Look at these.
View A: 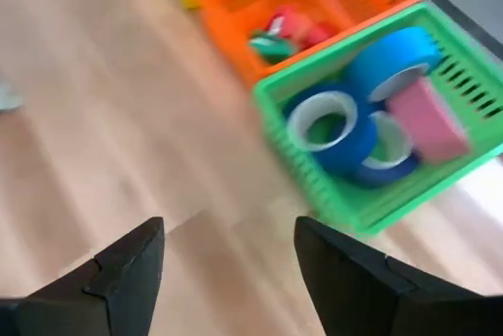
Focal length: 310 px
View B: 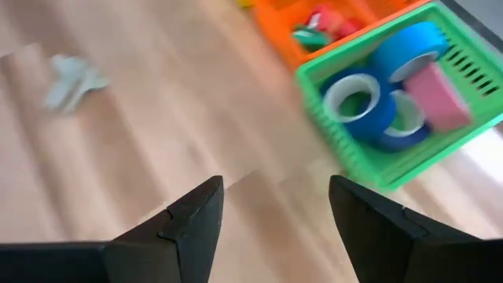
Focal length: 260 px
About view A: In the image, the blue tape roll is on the right.
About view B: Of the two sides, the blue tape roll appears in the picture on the right.
